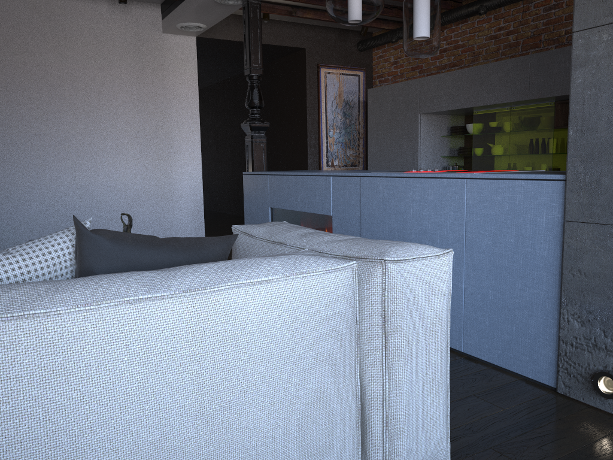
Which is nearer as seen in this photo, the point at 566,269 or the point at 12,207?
the point at 566,269

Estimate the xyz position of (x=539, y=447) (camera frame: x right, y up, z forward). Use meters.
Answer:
(0.74, -0.67, 1.68)

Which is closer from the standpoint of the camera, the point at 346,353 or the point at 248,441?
the point at 248,441

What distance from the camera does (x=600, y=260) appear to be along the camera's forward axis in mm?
1861

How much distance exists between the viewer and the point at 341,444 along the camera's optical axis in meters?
1.37

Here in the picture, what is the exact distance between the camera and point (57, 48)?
5.56 m

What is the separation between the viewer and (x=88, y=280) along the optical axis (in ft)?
3.78

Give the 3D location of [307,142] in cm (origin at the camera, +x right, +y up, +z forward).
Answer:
(2, 123, 721)

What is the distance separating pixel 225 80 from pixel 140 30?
3.54m

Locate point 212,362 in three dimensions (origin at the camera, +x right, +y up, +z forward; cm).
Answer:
(-20, -28, 115)

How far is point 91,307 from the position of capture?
1.06m

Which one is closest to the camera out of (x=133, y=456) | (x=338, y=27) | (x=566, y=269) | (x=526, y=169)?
(x=133, y=456)

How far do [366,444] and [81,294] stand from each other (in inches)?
34.5

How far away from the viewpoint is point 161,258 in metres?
1.40

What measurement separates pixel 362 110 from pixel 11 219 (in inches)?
183

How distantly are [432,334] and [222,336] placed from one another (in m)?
0.62

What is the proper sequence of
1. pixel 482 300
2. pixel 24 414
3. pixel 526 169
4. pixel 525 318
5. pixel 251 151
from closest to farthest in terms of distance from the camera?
pixel 24 414 < pixel 525 318 < pixel 482 300 < pixel 251 151 < pixel 526 169

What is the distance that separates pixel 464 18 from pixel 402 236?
13.3ft

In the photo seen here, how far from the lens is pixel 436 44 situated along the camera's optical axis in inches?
109

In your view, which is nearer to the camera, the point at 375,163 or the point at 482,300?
the point at 482,300

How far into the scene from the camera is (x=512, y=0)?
5256mm

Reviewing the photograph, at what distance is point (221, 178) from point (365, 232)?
7.30m

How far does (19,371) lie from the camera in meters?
0.98
